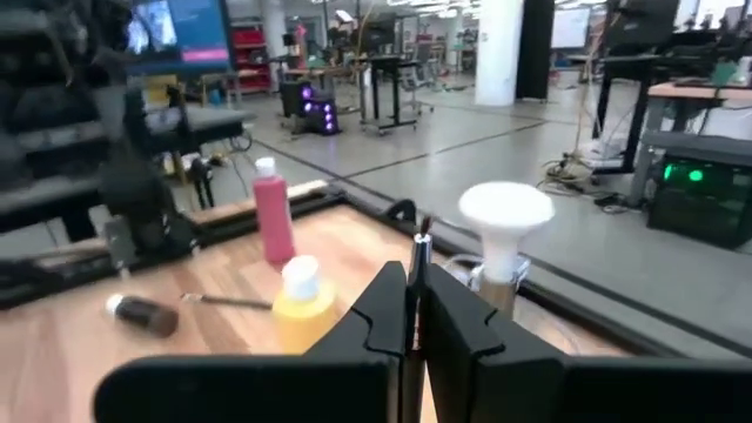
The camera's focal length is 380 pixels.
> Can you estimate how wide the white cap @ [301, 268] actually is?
Approx. 1.0 in
